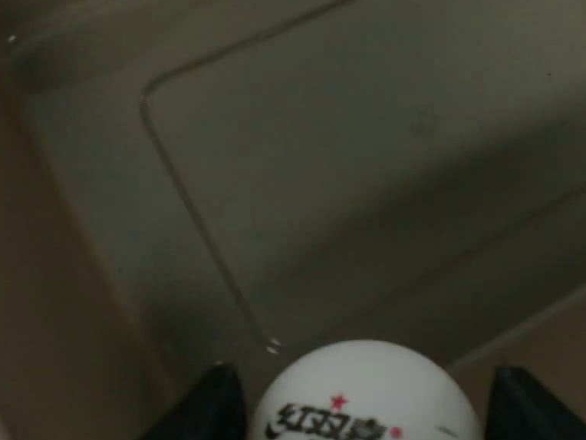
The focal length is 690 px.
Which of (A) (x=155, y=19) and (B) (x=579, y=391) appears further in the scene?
(A) (x=155, y=19)

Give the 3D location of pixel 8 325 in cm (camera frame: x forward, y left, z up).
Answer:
(14.8, 5.8, -2.2)

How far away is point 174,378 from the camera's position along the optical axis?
217 millimetres

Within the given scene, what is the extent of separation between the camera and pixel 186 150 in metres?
0.233

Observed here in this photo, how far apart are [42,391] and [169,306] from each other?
77mm

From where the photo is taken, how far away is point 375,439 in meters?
0.097

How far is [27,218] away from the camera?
186 millimetres

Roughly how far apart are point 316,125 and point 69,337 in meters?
0.111

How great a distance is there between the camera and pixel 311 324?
22.7 centimetres

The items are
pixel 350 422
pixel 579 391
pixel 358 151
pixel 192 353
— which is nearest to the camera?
pixel 350 422

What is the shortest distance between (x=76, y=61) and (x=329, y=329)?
119mm

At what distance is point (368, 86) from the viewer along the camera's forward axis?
24.6cm

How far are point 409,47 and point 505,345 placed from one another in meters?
0.112

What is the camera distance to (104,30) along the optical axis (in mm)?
236

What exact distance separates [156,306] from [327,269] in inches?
2.21

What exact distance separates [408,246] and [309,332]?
0.046m

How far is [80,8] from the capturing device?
0.232 meters

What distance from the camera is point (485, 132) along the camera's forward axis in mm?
250

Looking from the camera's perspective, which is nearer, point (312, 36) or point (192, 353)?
point (192, 353)

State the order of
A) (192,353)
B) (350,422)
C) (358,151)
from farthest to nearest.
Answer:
(358,151) > (192,353) > (350,422)

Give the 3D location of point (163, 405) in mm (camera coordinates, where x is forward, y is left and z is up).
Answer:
(210, 38, -55)

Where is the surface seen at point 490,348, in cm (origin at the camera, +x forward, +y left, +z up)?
(23.4, -6.8, -4.4)

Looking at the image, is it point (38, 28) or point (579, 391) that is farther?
point (38, 28)
